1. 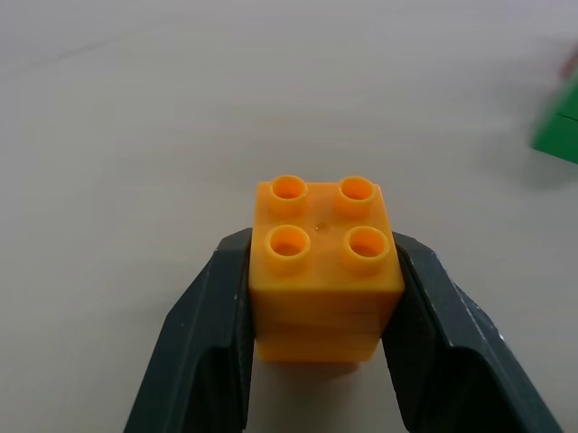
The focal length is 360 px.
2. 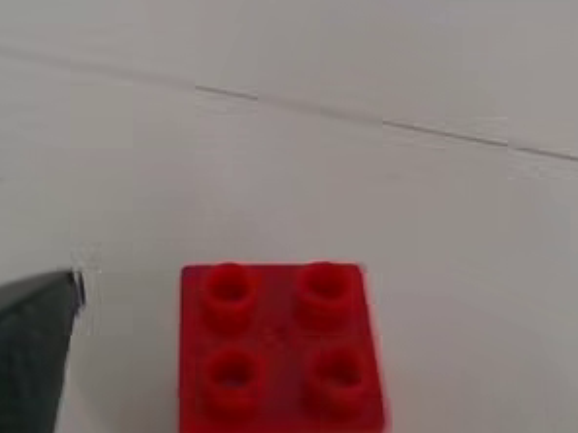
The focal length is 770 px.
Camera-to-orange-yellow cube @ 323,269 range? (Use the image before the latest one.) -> Approximately 7.2 cm.
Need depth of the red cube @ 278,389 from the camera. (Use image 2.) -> I'd estimate 12.5 cm.
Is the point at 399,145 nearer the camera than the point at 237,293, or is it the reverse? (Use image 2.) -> I'd say the point at 237,293.
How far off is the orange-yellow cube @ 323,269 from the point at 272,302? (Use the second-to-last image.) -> 1.2 cm
